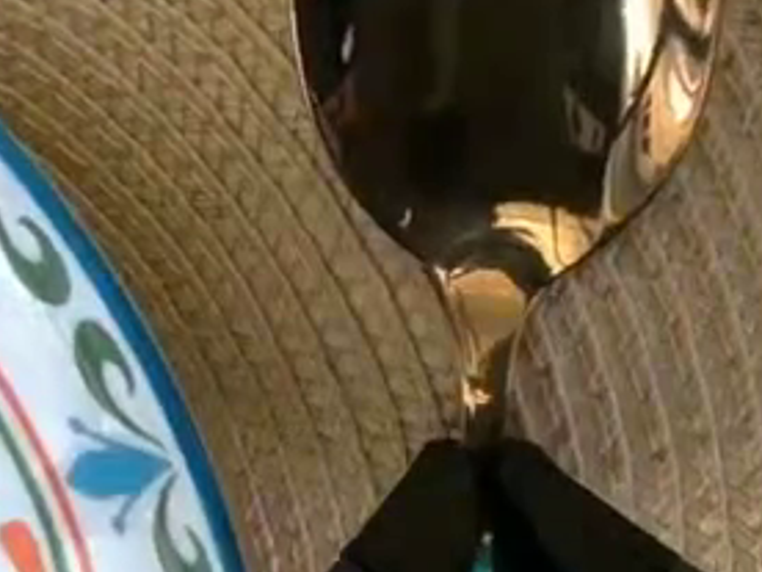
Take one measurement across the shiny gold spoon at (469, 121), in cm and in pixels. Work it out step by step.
Real size ≈ 4.0 cm
Edges: (318, 121), (697, 121)
Size in pixels = 697 - 318 = 379 px
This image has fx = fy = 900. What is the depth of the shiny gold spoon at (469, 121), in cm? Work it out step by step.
Depth = focal length · real size / size in pixels = 900 · 4.0 / 379 = 9.5 cm
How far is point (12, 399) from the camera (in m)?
0.12
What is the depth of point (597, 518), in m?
0.08
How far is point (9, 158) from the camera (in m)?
0.10
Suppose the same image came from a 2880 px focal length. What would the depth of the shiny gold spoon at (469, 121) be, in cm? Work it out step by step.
Depth = focal length · real size / size in pixels = 2880 · 4.0 / 379 = 30.4 cm
